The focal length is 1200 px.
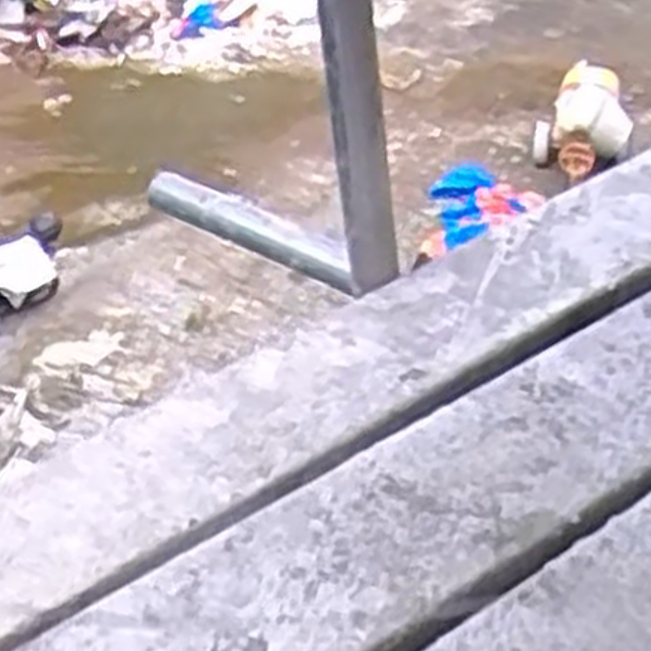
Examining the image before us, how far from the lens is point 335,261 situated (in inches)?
51.25

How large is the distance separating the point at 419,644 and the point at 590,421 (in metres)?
0.253

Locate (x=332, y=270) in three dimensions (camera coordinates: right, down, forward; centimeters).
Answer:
(0.8, -6.1, 131.2)

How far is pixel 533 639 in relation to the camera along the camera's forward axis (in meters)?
0.842

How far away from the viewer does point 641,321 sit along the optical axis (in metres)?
1.079

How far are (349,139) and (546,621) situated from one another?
441 mm

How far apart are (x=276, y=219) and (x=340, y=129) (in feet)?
1.068

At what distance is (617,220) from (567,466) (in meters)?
0.339

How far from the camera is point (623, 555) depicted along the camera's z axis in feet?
2.928

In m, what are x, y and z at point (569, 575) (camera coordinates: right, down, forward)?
(0.173, 0.177, 0.883)

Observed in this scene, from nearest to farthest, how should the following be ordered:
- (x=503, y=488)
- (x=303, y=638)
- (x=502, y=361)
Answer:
(x=303, y=638) < (x=503, y=488) < (x=502, y=361)

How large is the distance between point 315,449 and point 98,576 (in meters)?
0.199

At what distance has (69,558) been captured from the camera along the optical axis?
90.5 cm

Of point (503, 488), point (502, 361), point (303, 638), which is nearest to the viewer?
point (303, 638)

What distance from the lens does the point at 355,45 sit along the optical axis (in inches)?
39.09

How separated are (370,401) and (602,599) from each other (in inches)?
10.07

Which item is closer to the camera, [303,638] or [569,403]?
[303,638]

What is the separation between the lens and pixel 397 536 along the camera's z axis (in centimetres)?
90.0

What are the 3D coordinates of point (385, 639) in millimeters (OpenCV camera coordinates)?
(40, 212, 833)

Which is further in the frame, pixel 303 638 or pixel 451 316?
pixel 451 316

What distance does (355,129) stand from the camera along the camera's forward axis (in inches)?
41.83

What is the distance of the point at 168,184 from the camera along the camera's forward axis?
4.744ft

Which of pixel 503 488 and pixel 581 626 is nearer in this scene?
pixel 581 626
